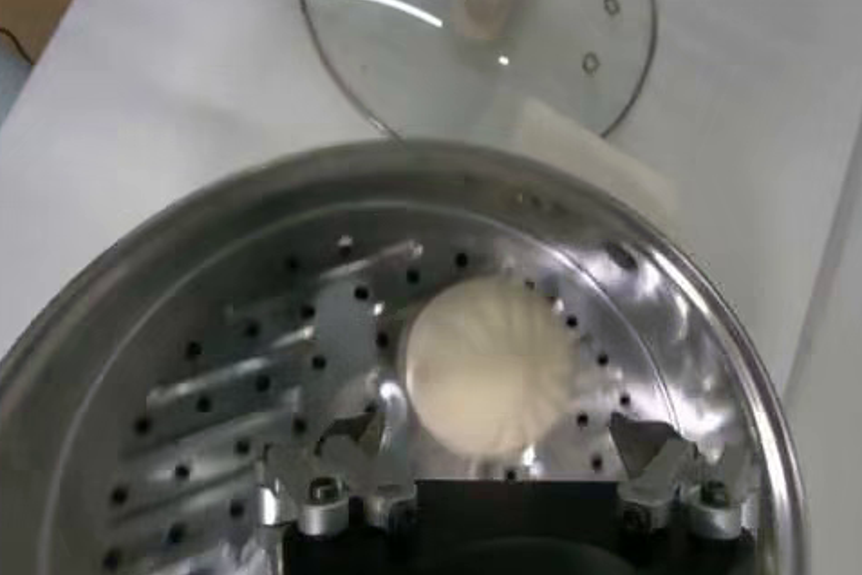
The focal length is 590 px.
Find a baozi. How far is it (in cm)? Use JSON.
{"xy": [487, 369], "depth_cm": 23.5}
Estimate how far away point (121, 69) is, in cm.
38.7
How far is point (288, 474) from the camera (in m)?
0.157
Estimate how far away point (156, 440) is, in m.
0.239
